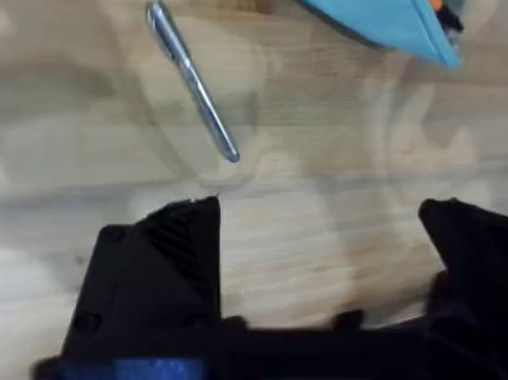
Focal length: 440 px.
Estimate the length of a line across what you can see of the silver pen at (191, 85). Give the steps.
Actual span ≈ 13.8 cm
Edges: (150, 1), (229, 160)
Span in pixels = √((229 − 150)² + (160 − 1)²) = 178 px
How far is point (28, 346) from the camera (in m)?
0.348
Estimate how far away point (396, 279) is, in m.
0.549
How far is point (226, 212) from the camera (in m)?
0.393
